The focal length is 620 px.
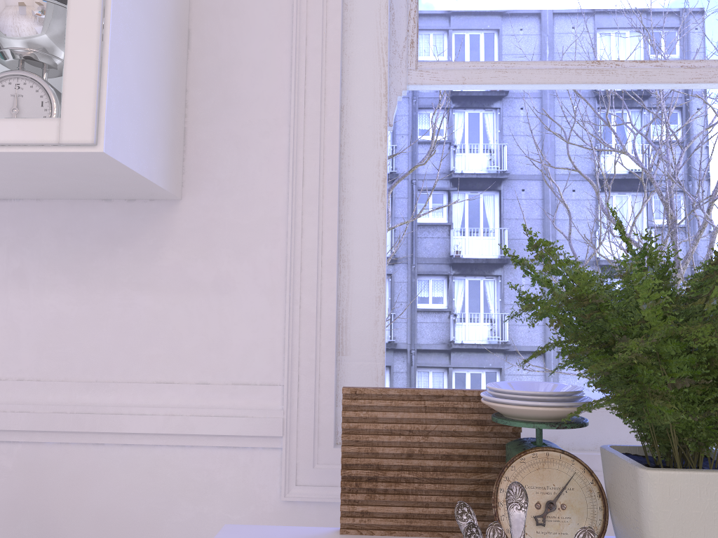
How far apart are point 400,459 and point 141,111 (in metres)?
0.79

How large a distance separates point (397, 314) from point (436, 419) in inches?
144

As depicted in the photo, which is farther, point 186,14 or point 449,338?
point 449,338

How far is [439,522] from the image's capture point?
3.30 ft

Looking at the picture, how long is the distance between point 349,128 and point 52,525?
109cm

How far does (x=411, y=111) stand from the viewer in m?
4.82

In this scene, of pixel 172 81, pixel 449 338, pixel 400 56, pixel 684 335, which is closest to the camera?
pixel 684 335

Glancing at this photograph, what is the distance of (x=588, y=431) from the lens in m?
1.35

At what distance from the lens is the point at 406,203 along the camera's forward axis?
187 inches

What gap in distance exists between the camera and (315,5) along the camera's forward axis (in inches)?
55.9

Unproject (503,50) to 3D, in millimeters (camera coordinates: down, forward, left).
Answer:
(-546, 1549, -359)

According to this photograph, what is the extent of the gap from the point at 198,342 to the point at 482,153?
12.4 feet

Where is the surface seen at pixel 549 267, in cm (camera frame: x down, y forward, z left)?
(0, 76, -23)

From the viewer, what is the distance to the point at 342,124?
4.71ft

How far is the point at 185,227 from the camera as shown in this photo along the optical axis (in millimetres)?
1394

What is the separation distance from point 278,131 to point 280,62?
0.53ft

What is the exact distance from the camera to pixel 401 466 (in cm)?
102

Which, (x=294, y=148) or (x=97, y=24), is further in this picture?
(x=294, y=148)

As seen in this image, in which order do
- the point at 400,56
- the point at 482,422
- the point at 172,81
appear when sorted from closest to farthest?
the point at 482,422, the point at 172,81, the point at 400,56

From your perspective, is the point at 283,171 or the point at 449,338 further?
the point at 449,338

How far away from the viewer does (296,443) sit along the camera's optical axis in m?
1.33

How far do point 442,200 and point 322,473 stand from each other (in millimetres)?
3624

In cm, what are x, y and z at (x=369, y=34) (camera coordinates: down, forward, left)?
(-55, 145, -2)
